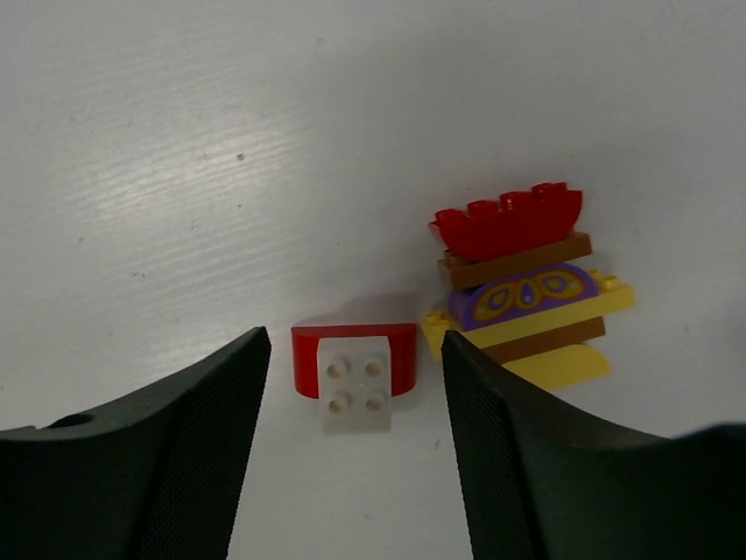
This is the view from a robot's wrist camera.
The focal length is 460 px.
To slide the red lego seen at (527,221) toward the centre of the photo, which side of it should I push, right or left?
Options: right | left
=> right
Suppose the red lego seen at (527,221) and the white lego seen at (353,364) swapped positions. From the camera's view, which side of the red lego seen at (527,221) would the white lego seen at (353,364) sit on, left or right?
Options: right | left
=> right
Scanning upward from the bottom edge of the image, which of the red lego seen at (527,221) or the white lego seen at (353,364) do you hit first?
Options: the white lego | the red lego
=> the white lego
